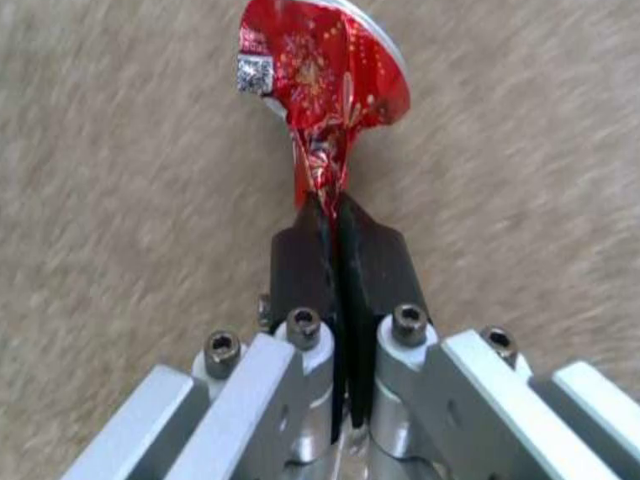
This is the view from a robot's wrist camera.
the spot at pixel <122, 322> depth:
14.1 centimeters.
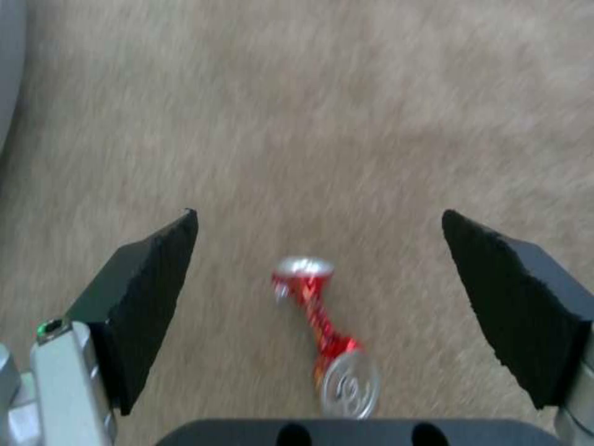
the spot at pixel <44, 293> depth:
25.9 centimeters.
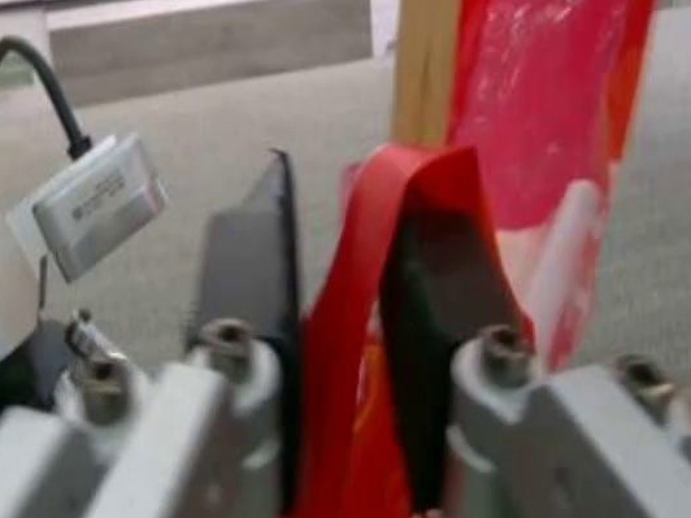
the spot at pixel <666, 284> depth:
110.6 centimeters.
